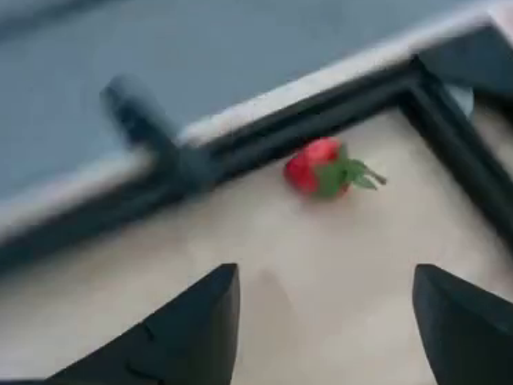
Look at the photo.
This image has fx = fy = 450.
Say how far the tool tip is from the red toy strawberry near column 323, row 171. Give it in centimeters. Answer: 12.1
